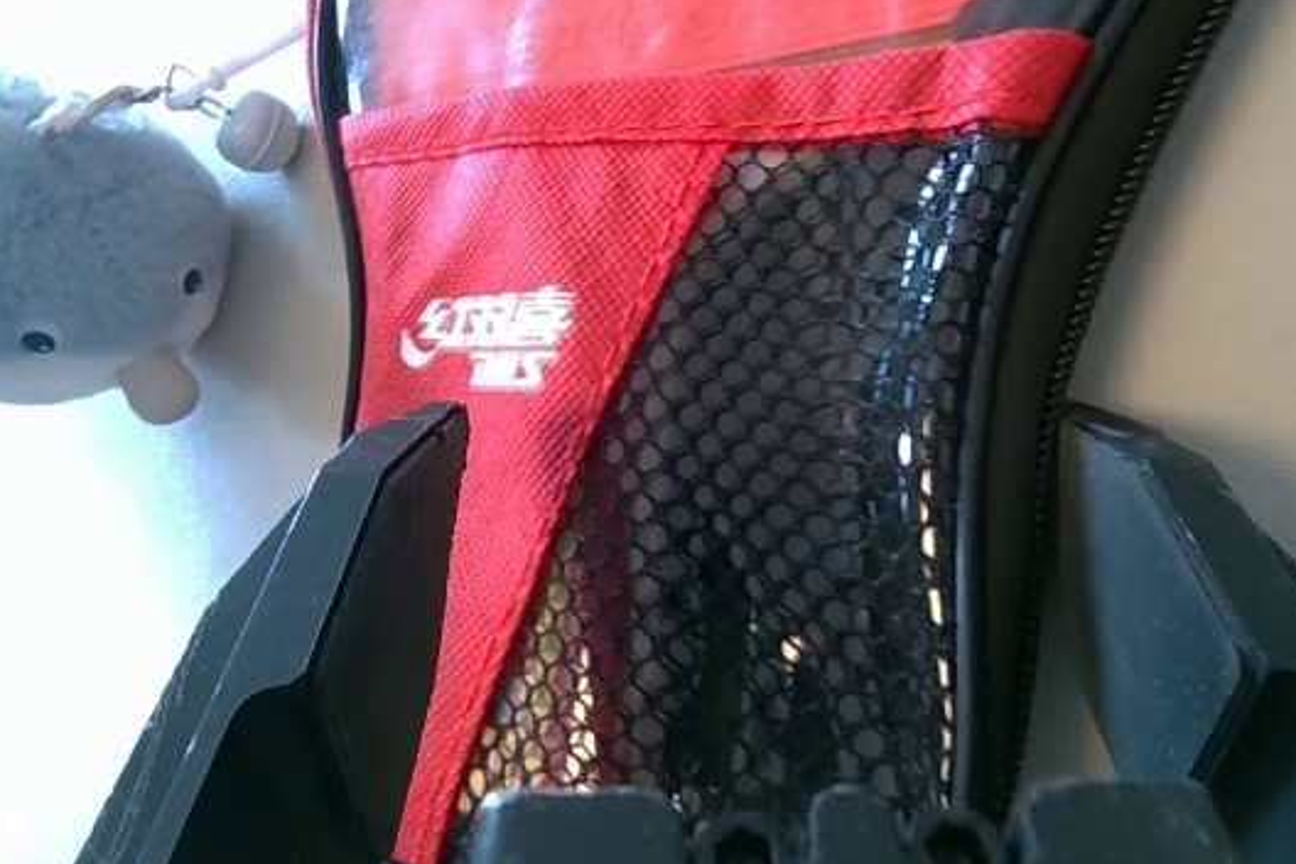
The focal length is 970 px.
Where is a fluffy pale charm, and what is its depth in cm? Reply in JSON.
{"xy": [42, 244], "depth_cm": 19.0}
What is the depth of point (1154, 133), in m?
0.112
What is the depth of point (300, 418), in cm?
20.3
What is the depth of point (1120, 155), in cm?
11.1
